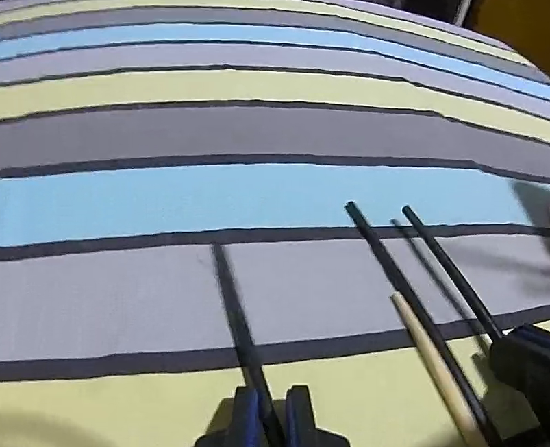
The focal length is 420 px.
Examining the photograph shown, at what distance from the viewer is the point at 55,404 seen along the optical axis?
0.108 m

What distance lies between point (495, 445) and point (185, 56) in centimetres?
28.8

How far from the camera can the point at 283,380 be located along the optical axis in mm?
128

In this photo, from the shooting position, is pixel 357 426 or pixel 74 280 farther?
pixel 74 280

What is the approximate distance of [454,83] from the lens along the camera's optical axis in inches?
13.27

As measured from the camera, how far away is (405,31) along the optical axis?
1.404ft

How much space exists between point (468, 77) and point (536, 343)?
0.317m

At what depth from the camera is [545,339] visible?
0.409ft

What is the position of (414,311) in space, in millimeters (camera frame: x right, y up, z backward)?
(54, -33, -154)

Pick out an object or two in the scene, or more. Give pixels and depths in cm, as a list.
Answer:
- black chopstick (236, 310): 14.3 cm
- striped cloth (138, 149): 19.7 cm

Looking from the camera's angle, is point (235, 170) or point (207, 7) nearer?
point (235, 170)

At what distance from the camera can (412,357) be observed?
5.55 inches

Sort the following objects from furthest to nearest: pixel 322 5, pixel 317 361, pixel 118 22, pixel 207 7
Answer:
pixel 322 5 > pixel 207 7 > pixel 118 22 > pixel 317 361

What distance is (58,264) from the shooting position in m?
0.144

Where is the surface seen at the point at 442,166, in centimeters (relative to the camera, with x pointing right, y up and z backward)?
(9.5, 3.5, -22.9)

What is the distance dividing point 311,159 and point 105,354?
13.5cm

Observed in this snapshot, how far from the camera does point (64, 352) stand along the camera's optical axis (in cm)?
12.1

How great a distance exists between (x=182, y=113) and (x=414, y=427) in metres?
0.189
